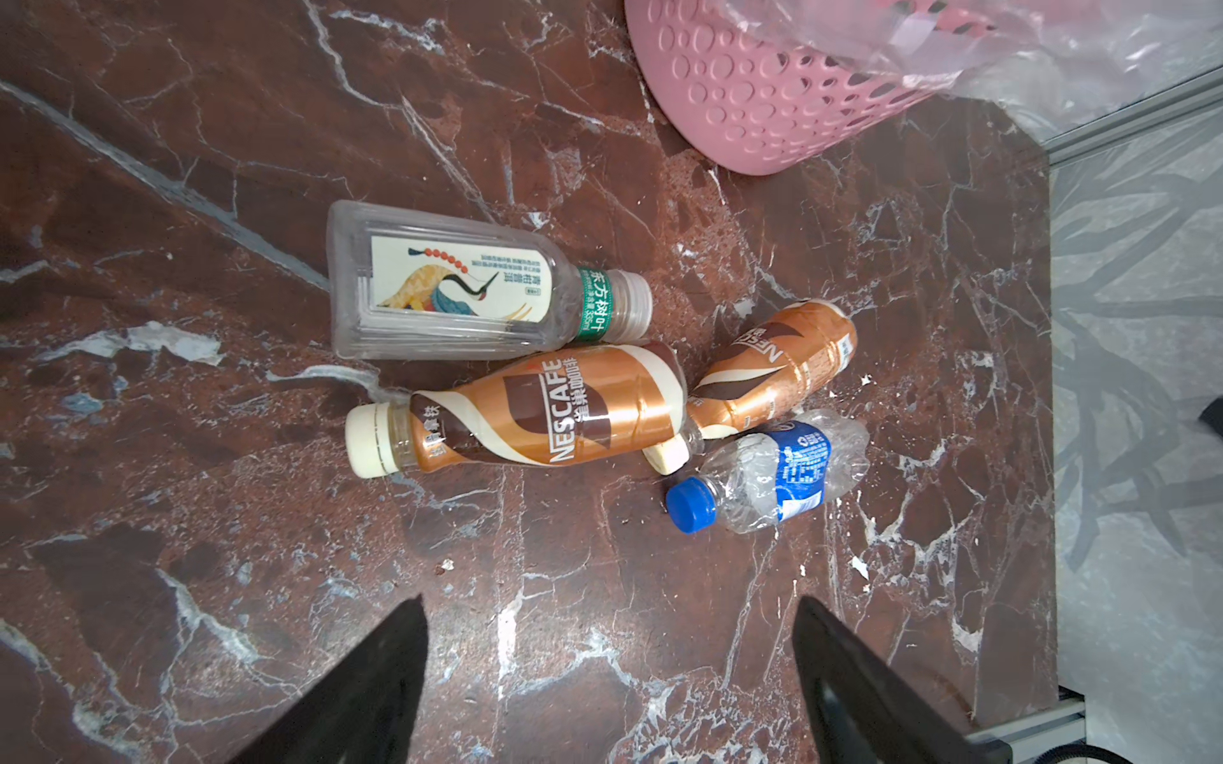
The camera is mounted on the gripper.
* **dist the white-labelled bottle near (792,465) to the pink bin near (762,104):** 21.6 cm
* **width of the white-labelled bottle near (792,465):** 6.4 cm
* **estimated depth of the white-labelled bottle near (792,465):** 28.8 cm
